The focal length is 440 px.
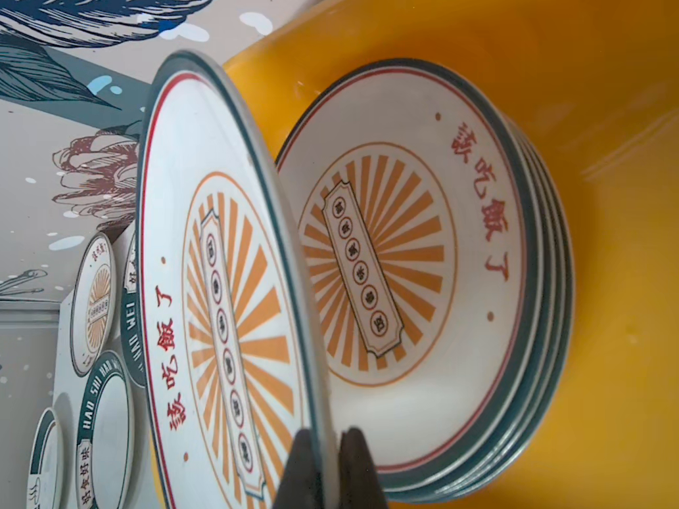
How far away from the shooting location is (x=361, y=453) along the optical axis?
3.53 inches

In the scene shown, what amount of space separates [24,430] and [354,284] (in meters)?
0.831

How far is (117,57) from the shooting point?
0.358 m

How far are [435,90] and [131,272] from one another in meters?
0.450

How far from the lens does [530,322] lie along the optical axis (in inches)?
6.01

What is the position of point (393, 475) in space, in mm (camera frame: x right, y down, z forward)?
(22, 83, 193)

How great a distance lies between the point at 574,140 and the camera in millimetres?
177

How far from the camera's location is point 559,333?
158 millimetres

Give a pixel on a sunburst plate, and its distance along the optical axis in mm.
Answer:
(220,286), 163 mm

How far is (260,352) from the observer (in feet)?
0.466

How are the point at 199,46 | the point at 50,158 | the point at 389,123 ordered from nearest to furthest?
the point at 389,123 → the point at 199,46 → the point at 50,158

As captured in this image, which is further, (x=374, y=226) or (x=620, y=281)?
(x=374, y=226)

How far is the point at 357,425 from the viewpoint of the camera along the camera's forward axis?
0.215 meters

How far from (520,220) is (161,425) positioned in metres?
0.180

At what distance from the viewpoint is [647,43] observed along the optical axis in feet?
0.514

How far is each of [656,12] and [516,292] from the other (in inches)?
4.15

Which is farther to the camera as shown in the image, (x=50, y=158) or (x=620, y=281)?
(x=50, y=158)

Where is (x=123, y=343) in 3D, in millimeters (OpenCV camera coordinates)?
(-237, 88, 495)
